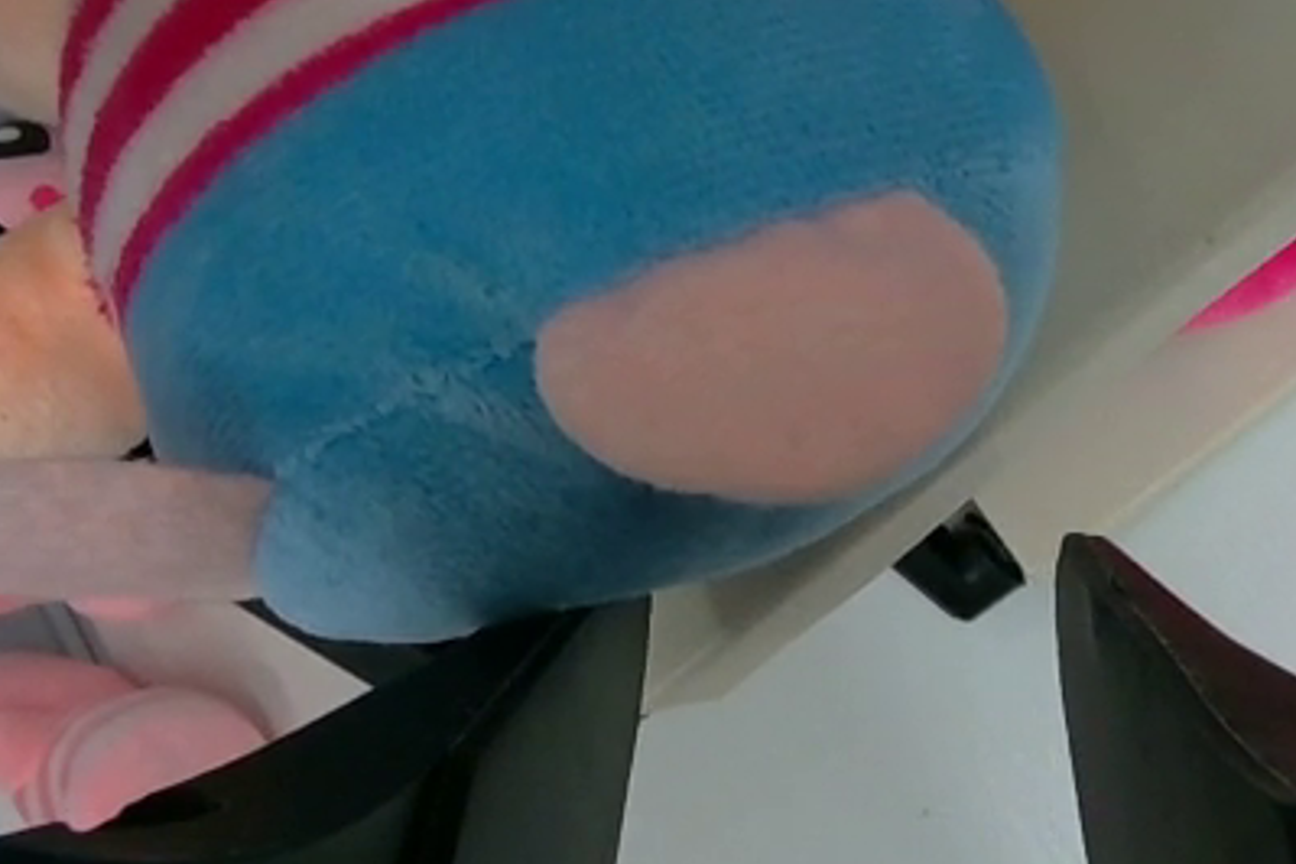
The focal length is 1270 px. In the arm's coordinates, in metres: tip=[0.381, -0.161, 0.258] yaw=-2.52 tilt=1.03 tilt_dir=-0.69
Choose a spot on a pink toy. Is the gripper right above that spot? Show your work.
Pink toy: pixel (53, 732)
Going straight down, the gripper lands at: (873, 569)
Offset right in the image ≈ -0.388 m
Offset up in the image ≈ -0.064 m
Image right, in the arm's axes = (cos(yaw), sin(yaw)) = (cos(-2.52), sin(-2.52)) = (-0.813, -0.582)
Image up, in the arm's axes = (-sin(yaw), cos(yaw)) = (0.582, -0.813)
Move = offset right × image right + offset up × image up = -0.388 × (-0.813, -0.582) + (-0.064) × (0.582, -0.813) = (0.278, 0.278) m
Target = tip + move = (0.381, -0.161) + (0.278, 0.278) = (0.659, 0.117) m
Distance to move = √(0.278² + 0.278²) = 0.393 m
Lined up (within 0.02 m)? 0.393 ≥ 0.02, so no
